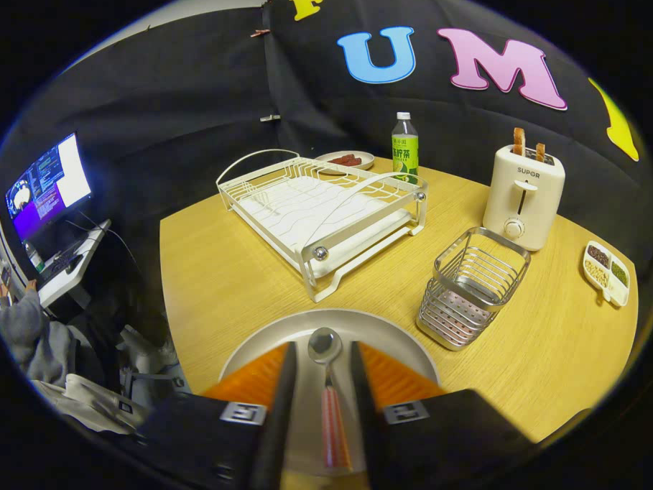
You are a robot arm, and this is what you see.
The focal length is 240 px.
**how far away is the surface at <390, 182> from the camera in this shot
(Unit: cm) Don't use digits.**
thirty-seven centimetres

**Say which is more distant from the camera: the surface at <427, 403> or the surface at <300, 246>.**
the surface at <300, 246>

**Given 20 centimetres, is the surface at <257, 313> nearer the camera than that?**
no

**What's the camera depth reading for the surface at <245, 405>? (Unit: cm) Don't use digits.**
six centimetres

